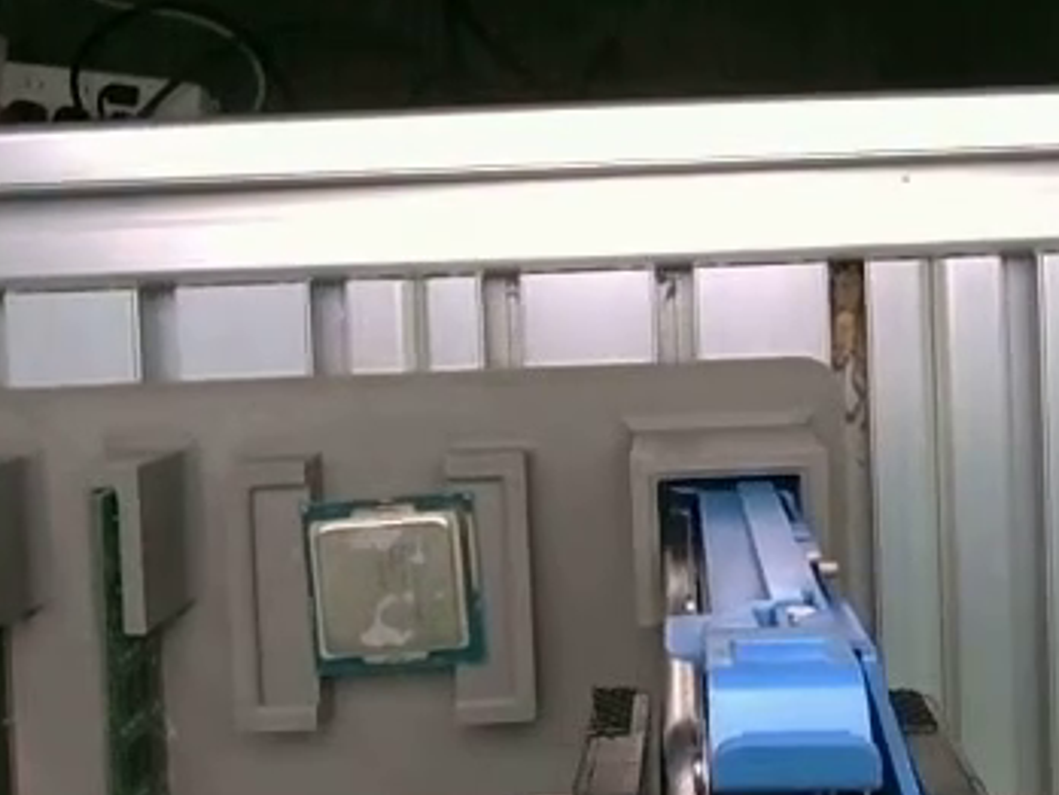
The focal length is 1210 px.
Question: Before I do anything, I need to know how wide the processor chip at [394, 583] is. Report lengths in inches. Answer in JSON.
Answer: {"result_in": 1.4}

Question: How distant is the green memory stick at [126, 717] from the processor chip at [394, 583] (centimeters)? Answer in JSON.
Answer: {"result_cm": 6.1}

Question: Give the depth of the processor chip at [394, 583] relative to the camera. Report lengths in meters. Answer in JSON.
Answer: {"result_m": 0.256}

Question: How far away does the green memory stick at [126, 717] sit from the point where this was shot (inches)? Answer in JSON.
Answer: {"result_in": 9.8}

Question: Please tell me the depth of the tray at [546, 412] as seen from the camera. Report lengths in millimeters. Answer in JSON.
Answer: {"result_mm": 268}

